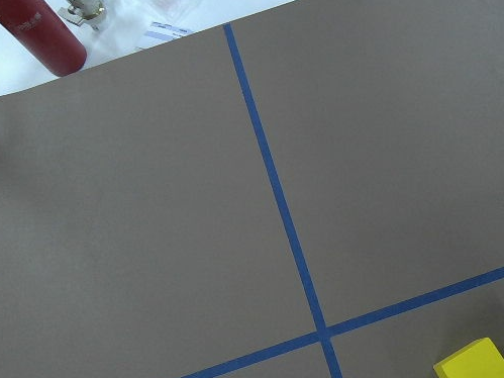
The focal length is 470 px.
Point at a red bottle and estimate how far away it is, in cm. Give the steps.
Pixel: (14, 4)
Edge pixels: (8, 30), (43, 0)
Apparent size = √((43 - 8)² + (30 - 0)²) = 46 px
Real size ≈ 6.1 cm
Depth = focal length × real size / apparent size = 470 × 6.1 / 46 = 62.3 cm
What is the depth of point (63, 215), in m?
0.536
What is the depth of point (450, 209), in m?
0.495
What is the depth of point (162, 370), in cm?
46.9
